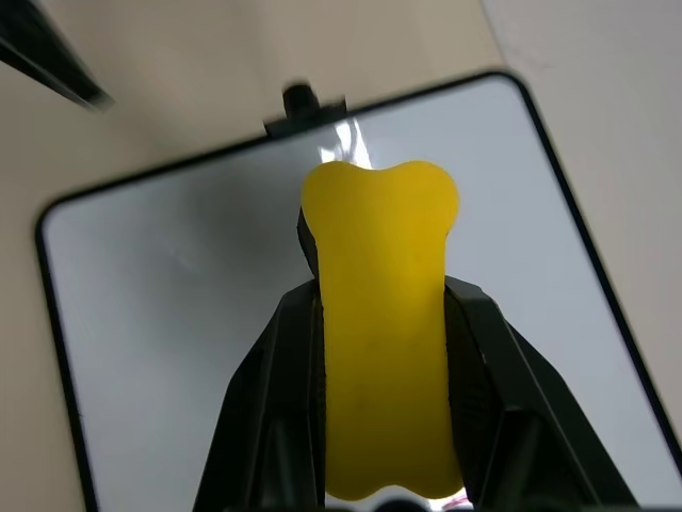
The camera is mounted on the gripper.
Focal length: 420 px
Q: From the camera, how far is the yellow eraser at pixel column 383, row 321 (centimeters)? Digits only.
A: 8.1
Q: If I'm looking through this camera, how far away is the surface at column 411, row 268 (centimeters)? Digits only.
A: 8.4
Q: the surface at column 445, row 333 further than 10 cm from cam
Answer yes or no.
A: No
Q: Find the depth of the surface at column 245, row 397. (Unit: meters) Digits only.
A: 0.065
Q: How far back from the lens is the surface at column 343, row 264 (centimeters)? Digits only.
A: 8.3
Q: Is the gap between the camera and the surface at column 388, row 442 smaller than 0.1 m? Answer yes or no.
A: Yes
